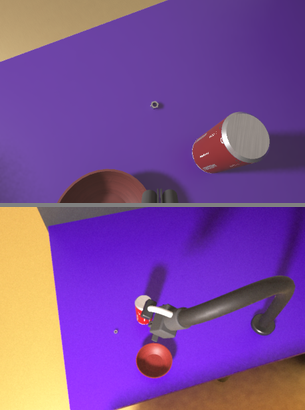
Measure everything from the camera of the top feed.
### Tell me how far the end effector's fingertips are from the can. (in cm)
About 17.3 cm.

